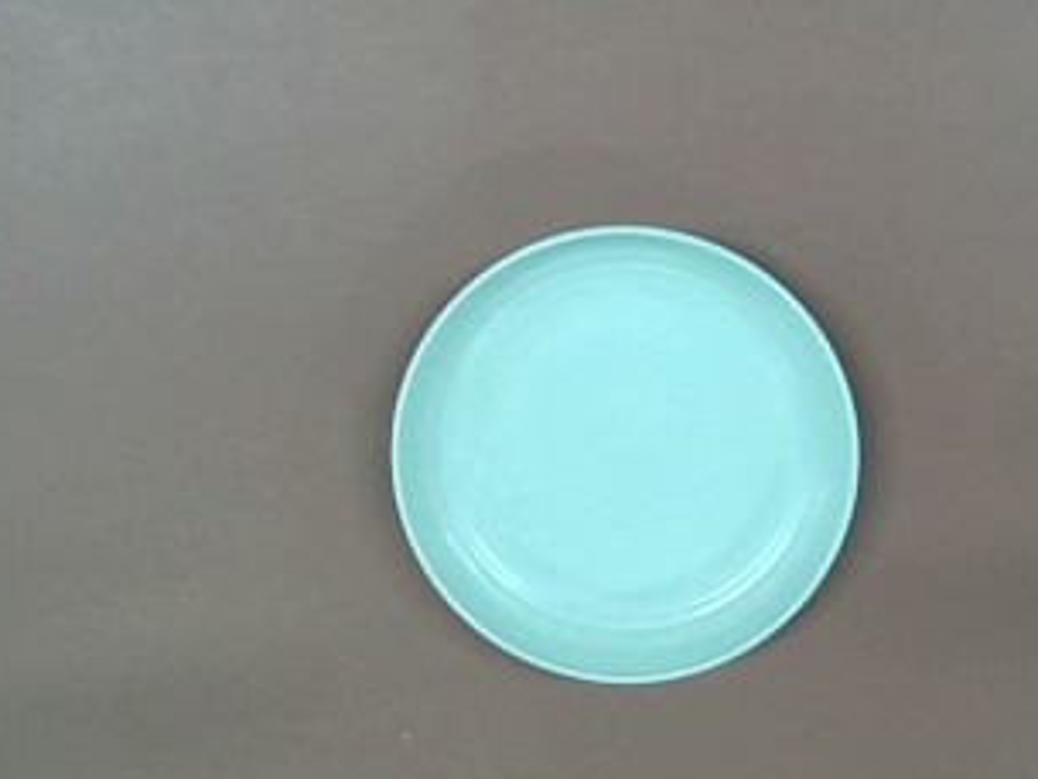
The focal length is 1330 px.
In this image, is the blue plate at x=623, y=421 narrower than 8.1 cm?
Nope.
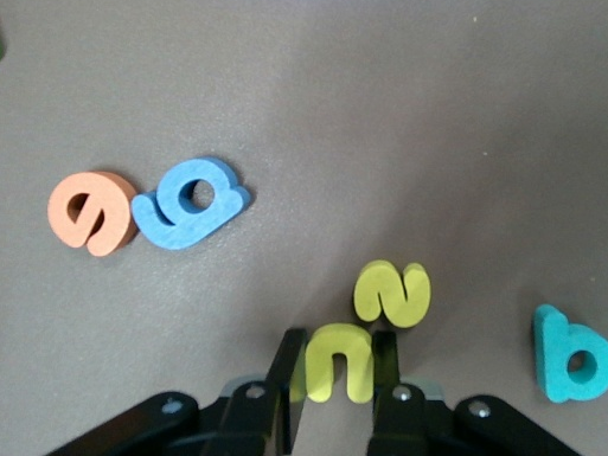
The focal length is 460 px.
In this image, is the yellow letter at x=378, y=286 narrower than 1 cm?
Nope.
